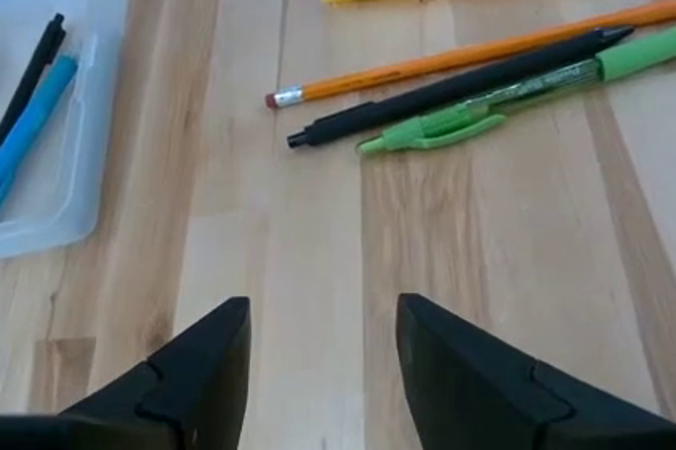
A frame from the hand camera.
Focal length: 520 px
Counting only the direction the gripper points, the green pen seen at x=441, y=128 is ahead of the jaw tips by 122 millimetres.
For the fingers to line up with the green pen seen at x=441, y=128, the hand should shift 57 millimetres to the right.
From the end effector fingertips to the black pen seen at x=369, y=114 it is 146 millimetres.
To point right at the orange pencil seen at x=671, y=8, I need to shift 143 millimetres to the right and 69 millimetres up.
The fingertips would draw level with the orange pencil after a forward move of 122 millimetres.
